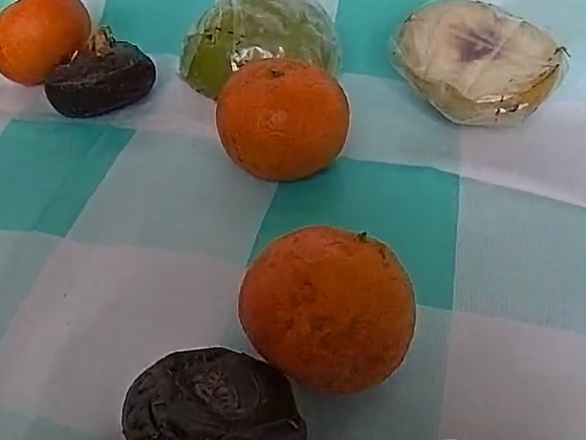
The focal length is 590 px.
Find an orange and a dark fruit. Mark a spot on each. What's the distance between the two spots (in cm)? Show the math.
Orange: at (325, 301), depth ≈ 11.4 cm
Dark fruit: at (213, 427), depth ≈ 10.7 cm
Difference across the image ≈ 3.1 cm
Depth difference = 11.4 - 10.7 = 0.7 cm
Total distance = √(difference across the image² + depth difference²) = √(3.1² + 0.7²) = 3.2 cm
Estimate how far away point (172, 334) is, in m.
0.148
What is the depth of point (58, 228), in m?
0.174
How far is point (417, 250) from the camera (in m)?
0.163
